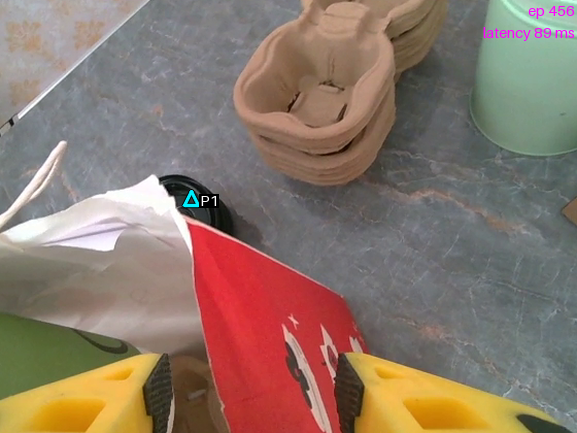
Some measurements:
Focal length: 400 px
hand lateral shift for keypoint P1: Left: 56 millimeters.
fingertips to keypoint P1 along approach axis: 276 millimeters.
